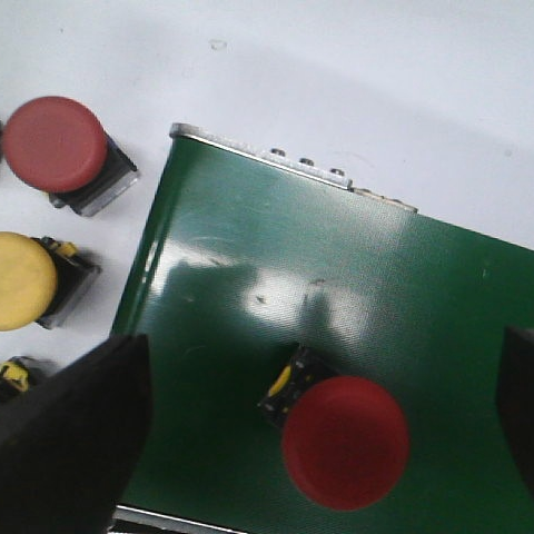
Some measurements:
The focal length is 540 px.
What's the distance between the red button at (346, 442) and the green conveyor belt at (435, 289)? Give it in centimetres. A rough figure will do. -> 10 cm
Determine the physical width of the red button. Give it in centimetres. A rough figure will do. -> 4 cm
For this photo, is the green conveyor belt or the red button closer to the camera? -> The red button
